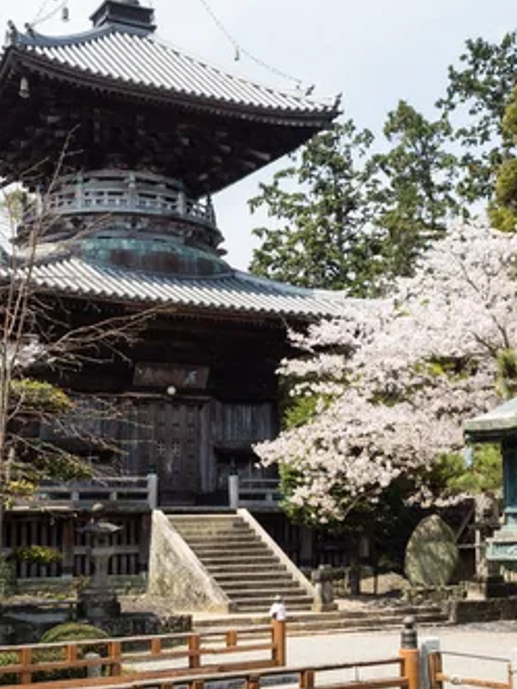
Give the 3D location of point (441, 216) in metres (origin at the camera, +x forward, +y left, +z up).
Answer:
(53.97, -8.74, 6.10)

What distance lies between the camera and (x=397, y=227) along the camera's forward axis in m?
51.9

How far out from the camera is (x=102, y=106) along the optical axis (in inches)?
1181

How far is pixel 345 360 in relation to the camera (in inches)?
1133

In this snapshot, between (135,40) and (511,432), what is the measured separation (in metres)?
29.3

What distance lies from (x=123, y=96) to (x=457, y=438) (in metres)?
12.3

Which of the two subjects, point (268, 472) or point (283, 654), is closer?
point (283, 654)

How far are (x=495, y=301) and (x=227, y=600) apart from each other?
362 inches

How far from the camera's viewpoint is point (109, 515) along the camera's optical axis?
26.4 m

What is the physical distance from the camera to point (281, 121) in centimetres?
3157

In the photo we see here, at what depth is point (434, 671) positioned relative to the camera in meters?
14.4

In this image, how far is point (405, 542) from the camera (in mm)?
30783

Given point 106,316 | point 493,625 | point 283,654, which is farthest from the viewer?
point 106,316

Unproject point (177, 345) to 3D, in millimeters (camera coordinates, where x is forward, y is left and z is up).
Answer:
(29744, 2098, -34)

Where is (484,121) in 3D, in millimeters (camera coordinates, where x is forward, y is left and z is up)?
(56715, -11365, 11205)

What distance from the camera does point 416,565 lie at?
1072 inches

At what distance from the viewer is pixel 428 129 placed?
57.5 m

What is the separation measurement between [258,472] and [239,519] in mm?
3080

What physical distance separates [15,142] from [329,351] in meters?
10.5

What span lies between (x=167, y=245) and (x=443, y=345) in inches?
358

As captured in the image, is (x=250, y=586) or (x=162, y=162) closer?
(x=250, y=586)

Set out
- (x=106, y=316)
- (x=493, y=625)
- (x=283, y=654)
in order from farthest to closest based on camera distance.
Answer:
(x=106, y=316) → (x=493, y=625) → (x=283, y=654)

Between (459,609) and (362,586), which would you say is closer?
(459,609)
